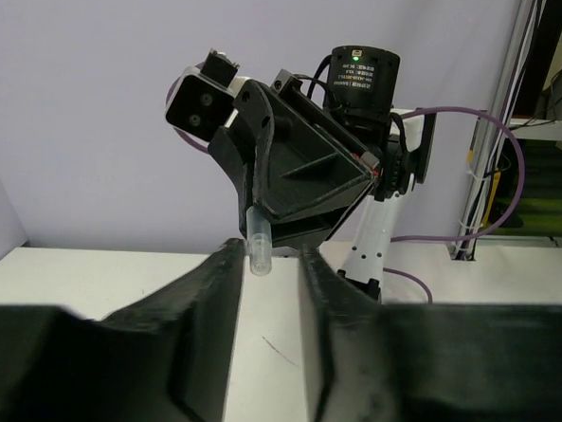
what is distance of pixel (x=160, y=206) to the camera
Close to 817 millimeters.
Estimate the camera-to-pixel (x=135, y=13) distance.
621 millimeters.
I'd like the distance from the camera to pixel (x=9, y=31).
655 millimeters, roughly.
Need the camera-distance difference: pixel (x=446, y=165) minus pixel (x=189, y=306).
Pixel (x=446, y=165) sits 632 millimeters further back.
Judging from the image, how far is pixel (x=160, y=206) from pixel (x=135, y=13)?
My estimate is 377 millimeters.
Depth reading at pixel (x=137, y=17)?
Maybe 624 millimeters.
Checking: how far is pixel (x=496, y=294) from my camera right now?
About 680 millimeters.
